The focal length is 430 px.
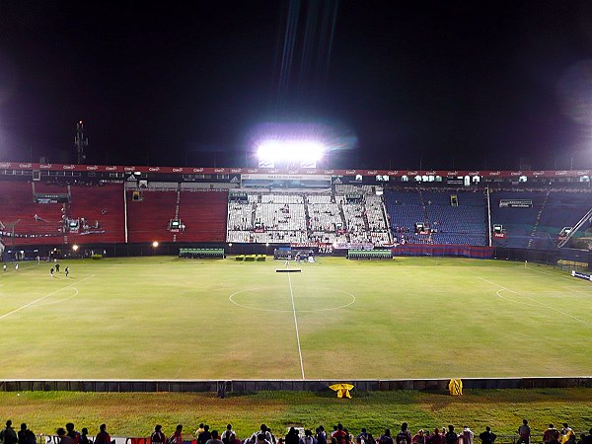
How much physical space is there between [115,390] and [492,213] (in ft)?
238

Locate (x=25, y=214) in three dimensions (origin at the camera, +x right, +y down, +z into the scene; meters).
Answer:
(-40.47, -1.11, 64.75)

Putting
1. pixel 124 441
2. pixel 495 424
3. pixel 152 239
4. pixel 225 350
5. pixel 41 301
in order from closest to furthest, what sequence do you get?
1. pixel 124 441
2. pixel 495 424
3. pixel 225 350
4. pixel 41 301
5. pixel 152 239

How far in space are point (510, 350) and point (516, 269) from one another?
3584 centimetres

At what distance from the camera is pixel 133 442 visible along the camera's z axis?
1127 cm

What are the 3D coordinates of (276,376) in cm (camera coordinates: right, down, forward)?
(-77, 620, 1739)

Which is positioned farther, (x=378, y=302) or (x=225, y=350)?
(x=378, y=302)

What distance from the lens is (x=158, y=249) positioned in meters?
65.8

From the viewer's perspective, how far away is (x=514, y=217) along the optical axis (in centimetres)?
7331

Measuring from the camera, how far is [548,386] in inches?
657

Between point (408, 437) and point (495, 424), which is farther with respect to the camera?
point (495, 424)

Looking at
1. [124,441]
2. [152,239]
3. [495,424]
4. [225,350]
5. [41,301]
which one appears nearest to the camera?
[124,441]

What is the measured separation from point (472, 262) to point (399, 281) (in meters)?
23.4

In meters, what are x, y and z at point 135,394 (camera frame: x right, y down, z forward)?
(-5.83, 6.26, 15.77)

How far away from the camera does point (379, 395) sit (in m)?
16.0

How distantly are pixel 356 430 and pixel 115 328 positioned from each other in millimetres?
16177

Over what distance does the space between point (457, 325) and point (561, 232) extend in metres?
51.4

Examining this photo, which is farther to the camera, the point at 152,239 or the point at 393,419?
the point at 152,239

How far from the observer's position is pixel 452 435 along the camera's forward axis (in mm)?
11312

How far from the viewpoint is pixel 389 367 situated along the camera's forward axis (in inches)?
728

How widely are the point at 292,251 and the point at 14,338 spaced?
45.4 meters

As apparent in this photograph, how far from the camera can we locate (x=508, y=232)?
7088 centimetres

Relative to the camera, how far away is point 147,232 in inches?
2739
